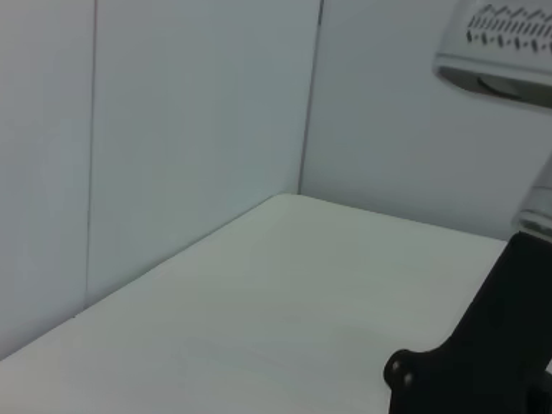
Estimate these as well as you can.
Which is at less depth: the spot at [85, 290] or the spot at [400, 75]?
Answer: The spot at [85, 290]
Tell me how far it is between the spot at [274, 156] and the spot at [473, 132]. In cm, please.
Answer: 20.7cm
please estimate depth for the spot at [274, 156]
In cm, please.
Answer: 92.5cm
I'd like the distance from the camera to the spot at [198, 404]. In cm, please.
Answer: 53.8cm
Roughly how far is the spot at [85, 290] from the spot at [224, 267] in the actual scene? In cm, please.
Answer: 14.8cm
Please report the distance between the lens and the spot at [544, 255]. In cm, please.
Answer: 35.0cm
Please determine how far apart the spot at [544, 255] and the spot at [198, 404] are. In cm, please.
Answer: 26.4cm
